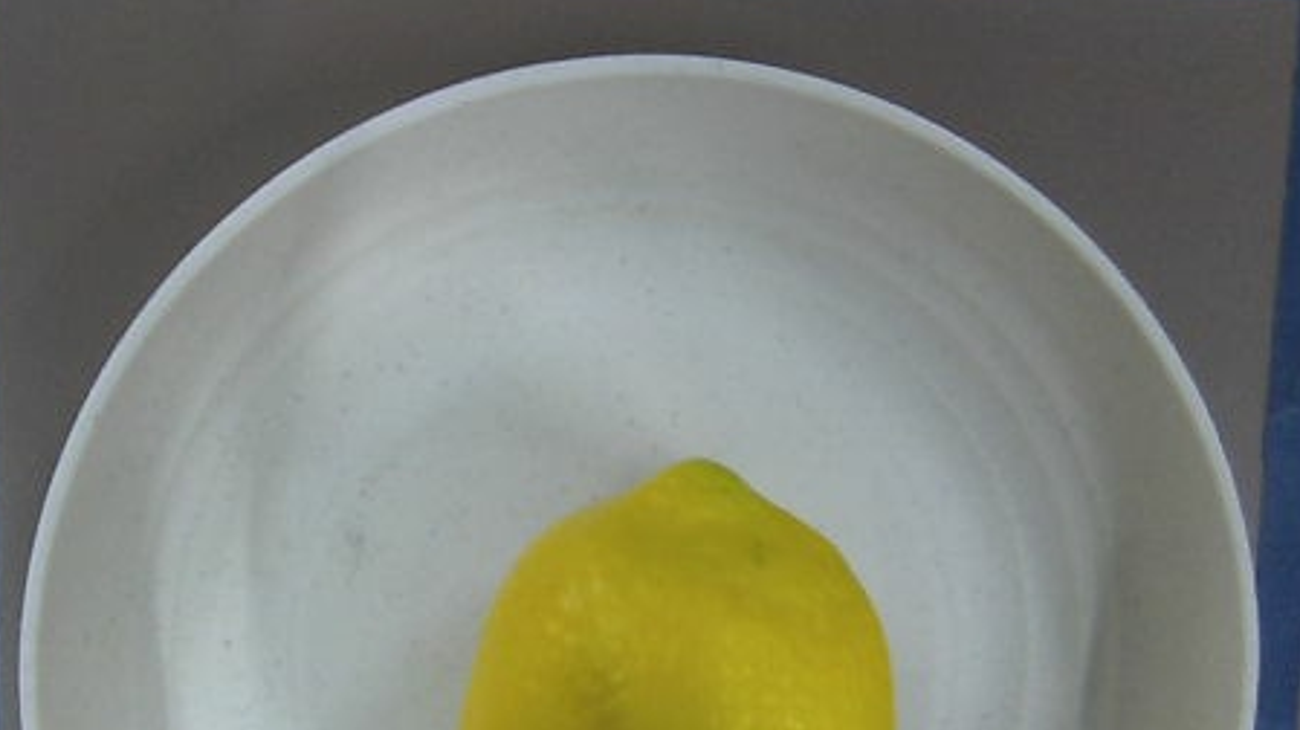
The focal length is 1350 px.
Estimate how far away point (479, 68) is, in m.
0.228
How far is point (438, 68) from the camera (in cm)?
22.8
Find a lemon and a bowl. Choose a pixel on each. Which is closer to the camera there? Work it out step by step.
Lemon: at (681, 719), depth ≈ 17.6 cm
Bowl: at (560, 279), depth ≈ 22.8 cm
Depths: 17.6 < 22.8
Closer to the camera: lemon
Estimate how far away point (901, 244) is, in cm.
22.3
